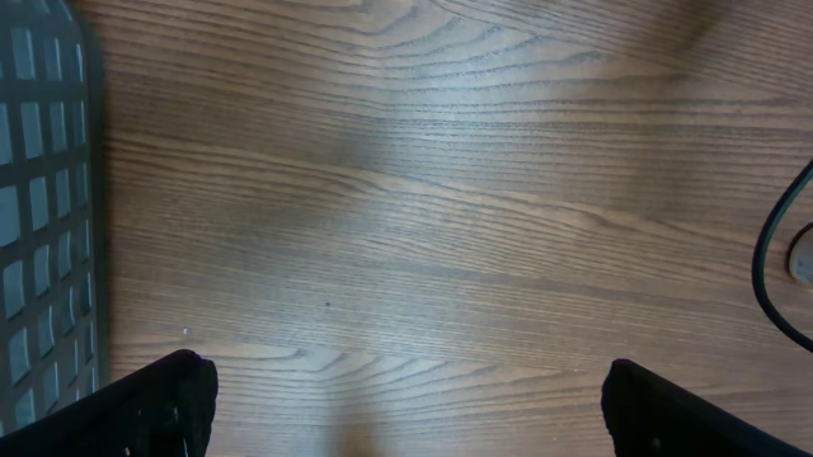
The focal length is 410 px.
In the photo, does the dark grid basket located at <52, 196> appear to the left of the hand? yes
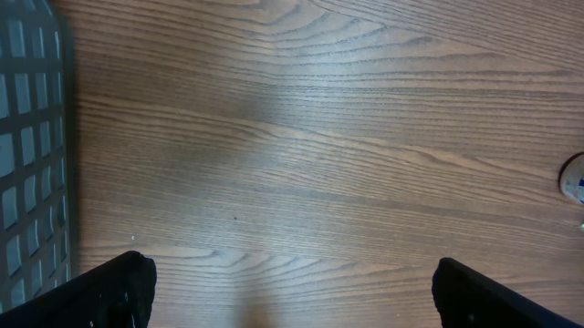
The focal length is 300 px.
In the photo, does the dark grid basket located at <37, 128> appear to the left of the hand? yes
